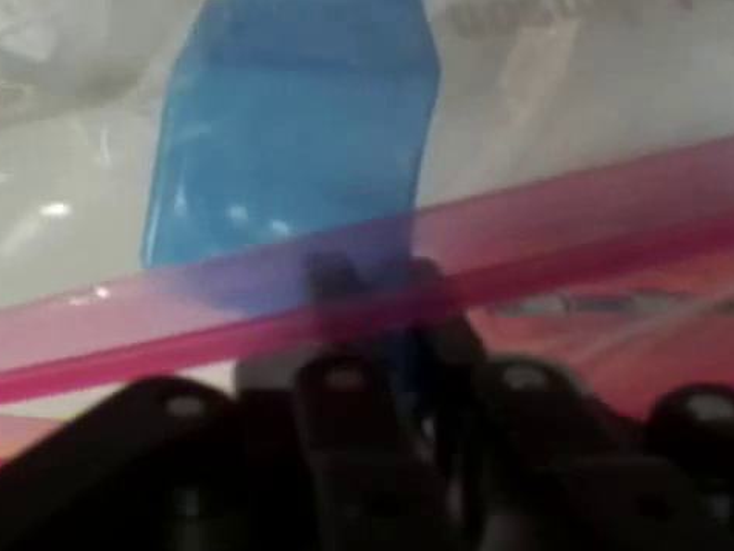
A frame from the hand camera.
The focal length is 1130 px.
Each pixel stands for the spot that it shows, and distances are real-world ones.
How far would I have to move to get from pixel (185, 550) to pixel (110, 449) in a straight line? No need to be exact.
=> 2 cm
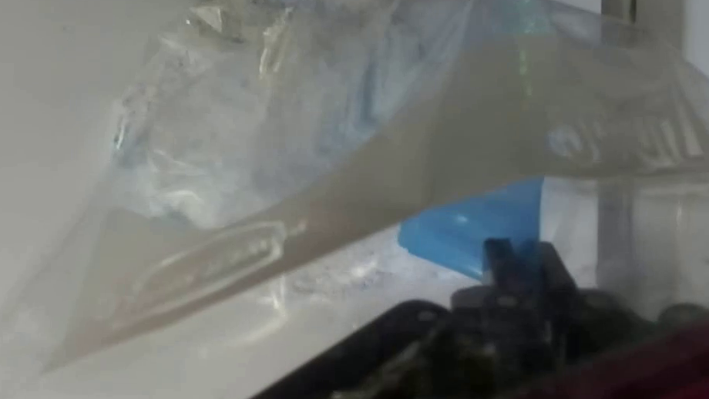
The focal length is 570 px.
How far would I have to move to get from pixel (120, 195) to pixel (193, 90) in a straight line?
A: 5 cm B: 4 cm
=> A
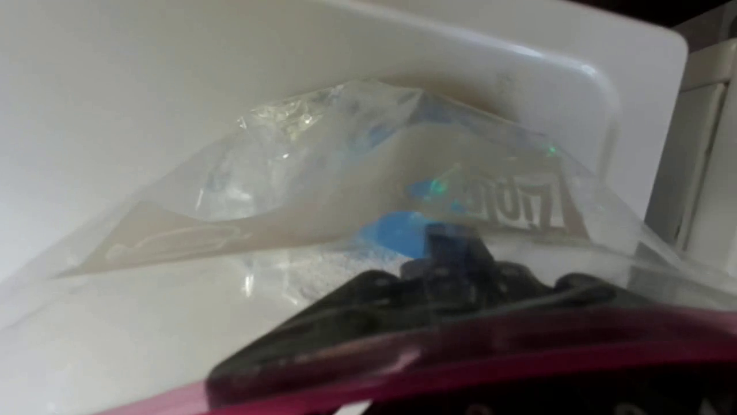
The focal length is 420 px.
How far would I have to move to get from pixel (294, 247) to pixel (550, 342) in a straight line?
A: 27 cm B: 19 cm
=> B
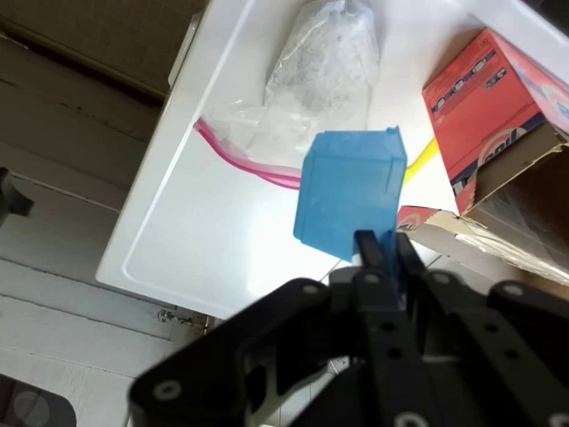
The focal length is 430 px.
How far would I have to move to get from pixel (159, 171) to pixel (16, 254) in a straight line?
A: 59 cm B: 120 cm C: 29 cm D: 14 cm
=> A
